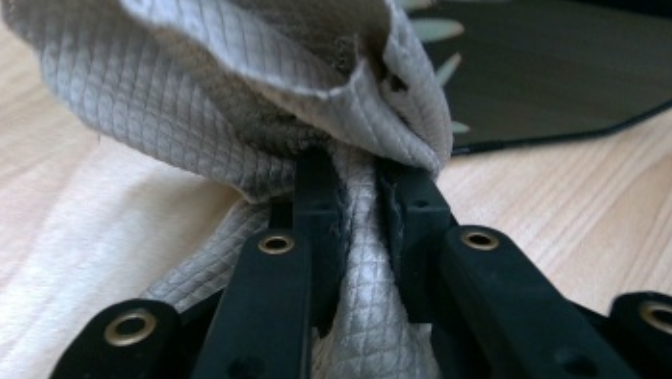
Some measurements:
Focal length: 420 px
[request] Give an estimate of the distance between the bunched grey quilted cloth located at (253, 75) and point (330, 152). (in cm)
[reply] Roughly 3.2 centimetres in a straight line.
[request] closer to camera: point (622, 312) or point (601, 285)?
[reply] Point (622, 312) is nearer the lens.
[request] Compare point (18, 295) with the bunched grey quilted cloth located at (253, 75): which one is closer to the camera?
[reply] Should be the bunched grey quilted cloth located at (253, 75).
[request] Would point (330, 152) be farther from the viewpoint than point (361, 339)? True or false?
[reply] True
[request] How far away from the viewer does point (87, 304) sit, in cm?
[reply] Point (87, 304) sits about 10.2 centimetres away.
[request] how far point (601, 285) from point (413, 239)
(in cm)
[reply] ~8.1 centimetres
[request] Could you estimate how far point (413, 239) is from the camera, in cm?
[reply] That's 8.2 centimetres.
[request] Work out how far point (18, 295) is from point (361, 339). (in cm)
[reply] Looks like 8.6 centimetres.
